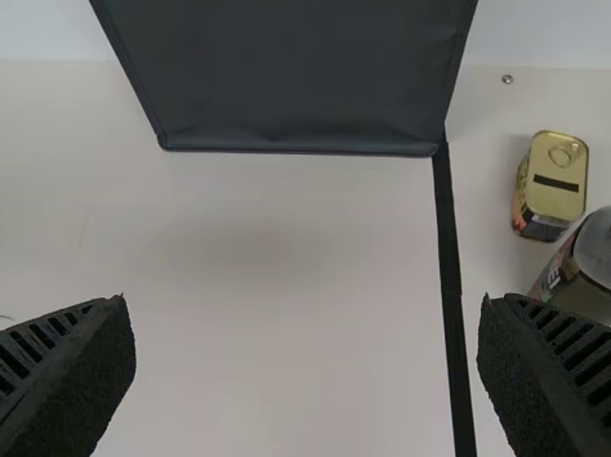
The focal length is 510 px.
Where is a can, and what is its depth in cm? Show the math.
Location: (552, 174)
Opposite edges: (544, 241), (558, 132)
Apparent size = √((558 − 544)² + (241 − 132)²) = 110 px
True size ≈ 11.0 cm
Distance from the camera = focal length × true size ÷ apparent size = 510 × 11.0 ÷ 110 = 51.0 cm
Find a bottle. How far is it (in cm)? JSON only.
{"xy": [609, 268], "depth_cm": 34.5}
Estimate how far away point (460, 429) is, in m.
0.42
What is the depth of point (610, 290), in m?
0.35
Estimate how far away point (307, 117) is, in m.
0.50
